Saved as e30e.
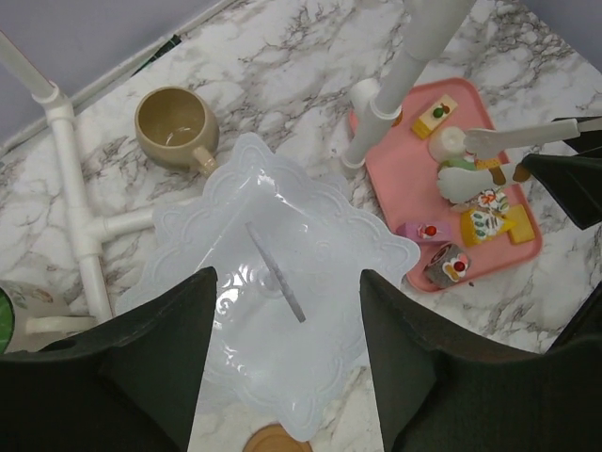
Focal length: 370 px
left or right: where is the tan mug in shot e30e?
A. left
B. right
A
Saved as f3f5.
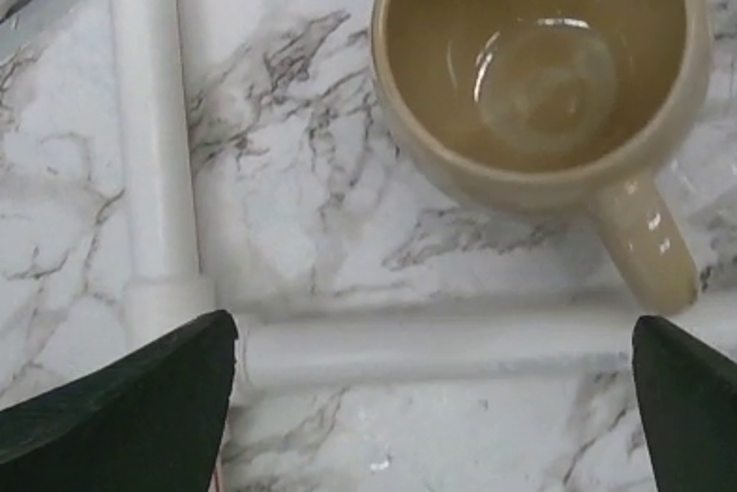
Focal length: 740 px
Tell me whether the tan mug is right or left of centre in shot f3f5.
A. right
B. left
A
